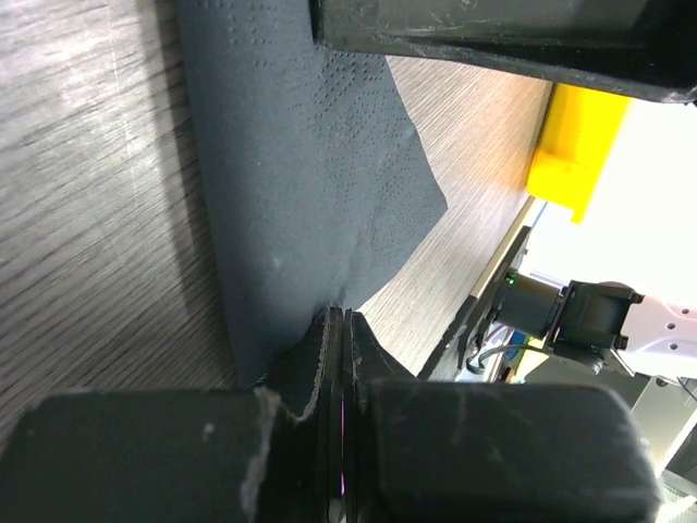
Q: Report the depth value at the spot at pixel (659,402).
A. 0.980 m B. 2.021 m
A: A.
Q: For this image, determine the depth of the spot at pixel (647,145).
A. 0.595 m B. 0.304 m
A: A.
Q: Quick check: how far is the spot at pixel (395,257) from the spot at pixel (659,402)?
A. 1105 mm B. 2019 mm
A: A.
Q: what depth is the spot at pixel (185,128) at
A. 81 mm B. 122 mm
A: A.
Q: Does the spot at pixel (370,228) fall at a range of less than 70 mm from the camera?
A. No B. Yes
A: A.
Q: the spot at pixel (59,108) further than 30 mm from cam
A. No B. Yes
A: B.
